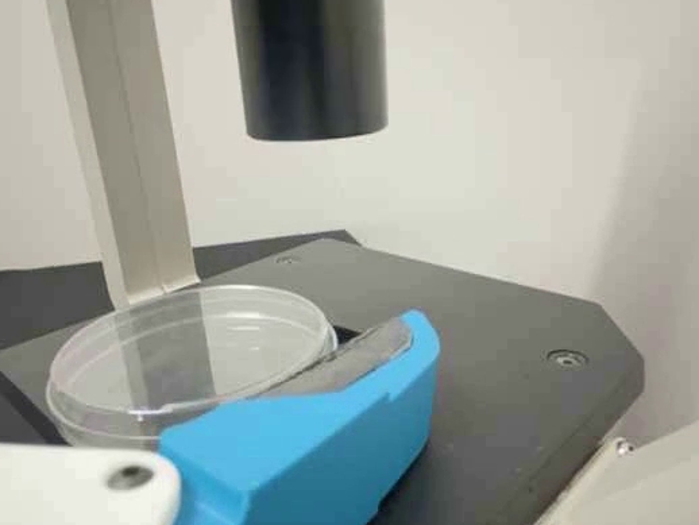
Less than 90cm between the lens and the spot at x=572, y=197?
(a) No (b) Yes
b

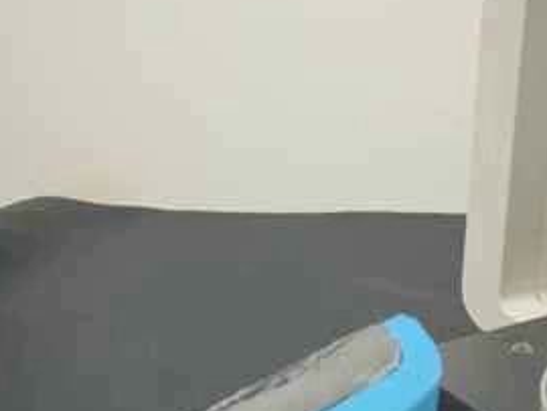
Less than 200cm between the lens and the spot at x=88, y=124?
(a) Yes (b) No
a

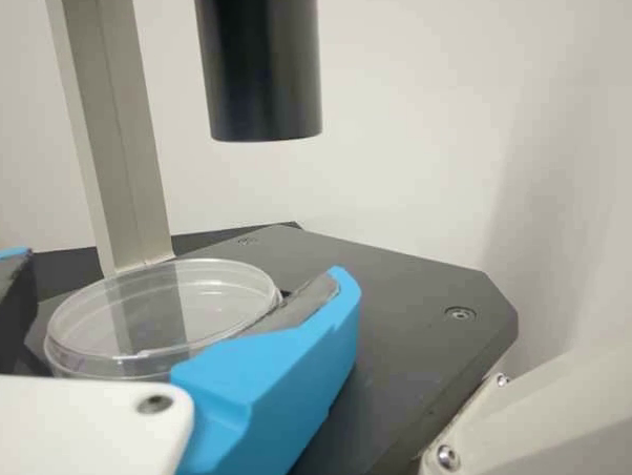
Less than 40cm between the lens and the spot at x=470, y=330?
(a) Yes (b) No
a

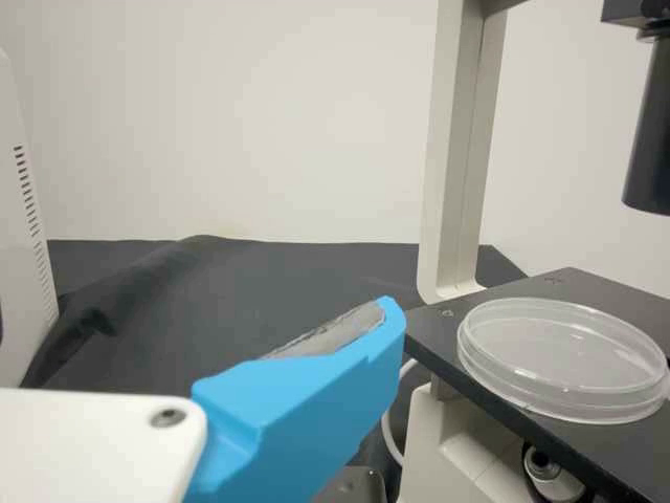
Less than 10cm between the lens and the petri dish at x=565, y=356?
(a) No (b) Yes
a

